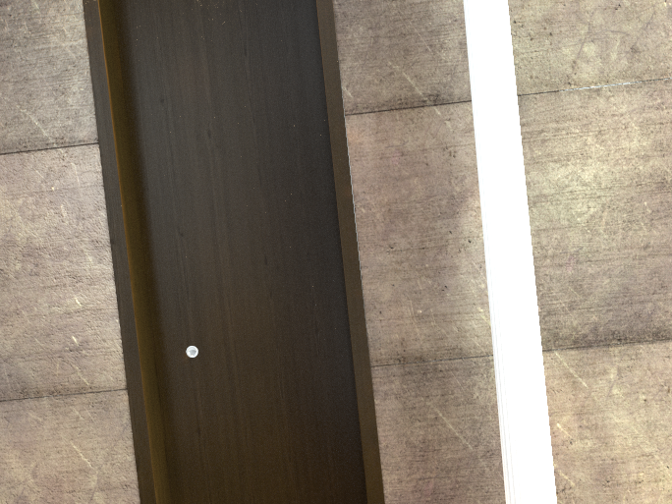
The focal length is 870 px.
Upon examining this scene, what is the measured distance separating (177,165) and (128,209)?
0.30 m

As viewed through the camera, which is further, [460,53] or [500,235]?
[460,53]

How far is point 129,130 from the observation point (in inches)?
146

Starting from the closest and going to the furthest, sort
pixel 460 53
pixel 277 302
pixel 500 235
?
pixel 500 235 < pixel 460 53 < pixel 277 302

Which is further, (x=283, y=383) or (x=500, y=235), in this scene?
(x=283, y=383)

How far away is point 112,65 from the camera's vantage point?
11.6 feet

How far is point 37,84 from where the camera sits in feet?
11.3

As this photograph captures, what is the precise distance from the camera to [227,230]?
3.71 meters

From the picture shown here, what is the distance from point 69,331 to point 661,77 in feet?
8.33

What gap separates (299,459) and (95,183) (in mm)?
1452

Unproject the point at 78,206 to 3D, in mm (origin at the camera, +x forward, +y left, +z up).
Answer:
(3480, 1042, 183)

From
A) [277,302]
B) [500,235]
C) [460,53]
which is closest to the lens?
[500,235]

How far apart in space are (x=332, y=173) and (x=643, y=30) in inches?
52.2

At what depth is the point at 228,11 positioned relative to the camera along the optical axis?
3.66 metres

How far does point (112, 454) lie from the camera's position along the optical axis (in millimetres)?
3525

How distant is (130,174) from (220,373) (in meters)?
0.94

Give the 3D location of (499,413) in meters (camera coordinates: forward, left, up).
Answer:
(3.26, -0.61, -0.60)

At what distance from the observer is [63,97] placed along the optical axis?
3459 millimetres

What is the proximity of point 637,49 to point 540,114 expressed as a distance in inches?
17.1

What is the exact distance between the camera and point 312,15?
366cm

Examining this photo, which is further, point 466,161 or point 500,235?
point 466,161

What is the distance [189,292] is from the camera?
3.73 metres

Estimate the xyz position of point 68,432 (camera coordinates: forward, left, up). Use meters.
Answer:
(3.53, 1.10, -0.74)
